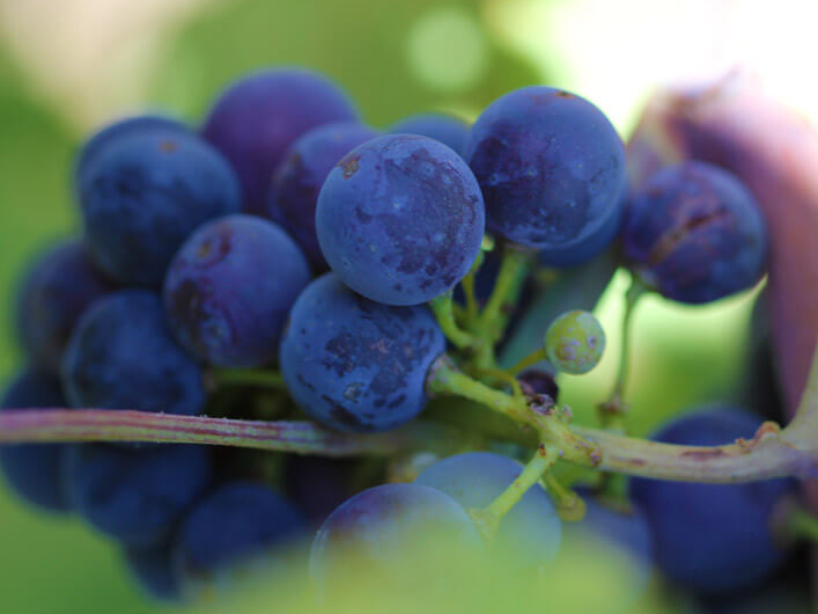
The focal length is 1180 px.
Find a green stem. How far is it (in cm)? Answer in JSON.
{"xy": [505, 293], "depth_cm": 8.7}
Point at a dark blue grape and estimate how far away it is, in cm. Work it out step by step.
Location: (713, 511)
Endpoints: (699, 411), (722, 590)
Size in pixels = sqrt((722 - 699)**2 + (590 - 411)**2) = 180 px
Real size ~ 1.6 cm
Depth = focal length * real size / size in pixels = 1180 * 1.6 / 180 = 10.5 cm
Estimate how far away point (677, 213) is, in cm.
10.1
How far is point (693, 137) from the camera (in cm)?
12.1
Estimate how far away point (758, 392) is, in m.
0.133
